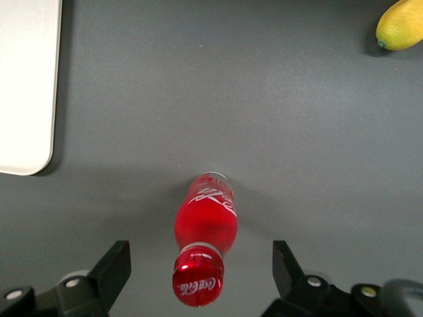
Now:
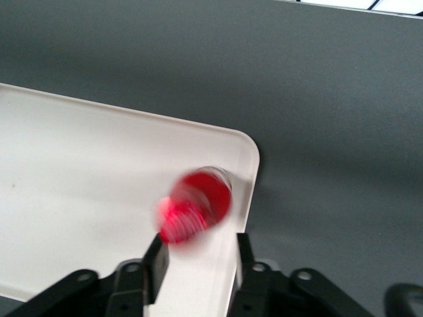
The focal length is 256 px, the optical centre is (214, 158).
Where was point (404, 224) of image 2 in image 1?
[225, 34]
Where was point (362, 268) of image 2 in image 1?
[185, 83]
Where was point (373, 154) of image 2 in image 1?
out of view
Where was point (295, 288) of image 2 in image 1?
on the gripper
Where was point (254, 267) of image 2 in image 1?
on the gripper
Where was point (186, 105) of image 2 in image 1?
out of view
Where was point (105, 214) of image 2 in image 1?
out of view
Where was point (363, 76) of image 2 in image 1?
out of view
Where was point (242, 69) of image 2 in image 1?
out of view
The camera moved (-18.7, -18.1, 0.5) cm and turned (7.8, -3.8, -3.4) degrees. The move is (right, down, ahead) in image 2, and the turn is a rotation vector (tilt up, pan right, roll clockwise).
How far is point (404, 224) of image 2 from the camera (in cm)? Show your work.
In image 1: (225, 34)
Lens distortion: small
Without the rotation = (225, 34) rotated by (-7.8, 3.8, 3.4) degrees = (247, 75)
Parallax in x = 247 − 404 = -157 px
Pixels from centre = 247 − 214 = 33 px
Depth = (focal length × move right − pixels from centre × move ahead) ÷ parallax = (256 × (-18.7) − 33 × 0.5) ÷ (-157) = (-4787.2 − 16.5) ÷ (-157) = -4803.7 ÷ (-157) = 30.6 cm
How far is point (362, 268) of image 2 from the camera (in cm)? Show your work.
In image 1: (185, 83)
Lens distortion: small
Without the rotation = (185, 83) rotated by (-7.8, 3.8, 3.4) degrees = (206, 119)
Parallax in x = 206 − 362 = -156 px
Pixels from centre = 206 − 214 = -8 px
Depth = (focal length × move right − pixels from centre × move ahead) ÷ parallax = (256 × (-18.7) − (-8) × 0.5) ÷ (-156) = (-4787.2 − (-4)) ÷ (-156) = -4783.2 ÷ (-156) = 30.7 cm
